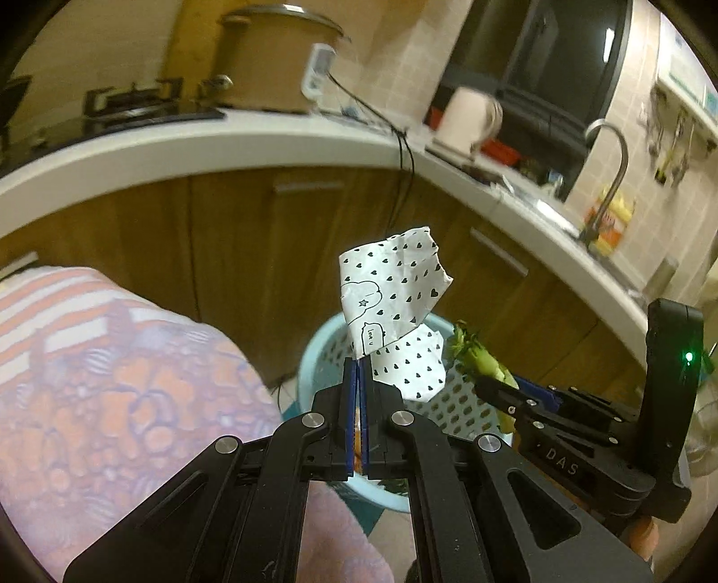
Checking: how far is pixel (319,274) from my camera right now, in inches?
Close to 24 in.
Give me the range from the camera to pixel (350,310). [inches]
I'd say 5 in.
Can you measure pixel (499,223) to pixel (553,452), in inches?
Looks like 18 in.
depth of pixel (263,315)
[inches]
Depth: 22 in.
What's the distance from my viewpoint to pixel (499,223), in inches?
It's 18 in away.
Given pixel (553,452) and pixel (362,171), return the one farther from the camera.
The farther one is pixel (362,171).
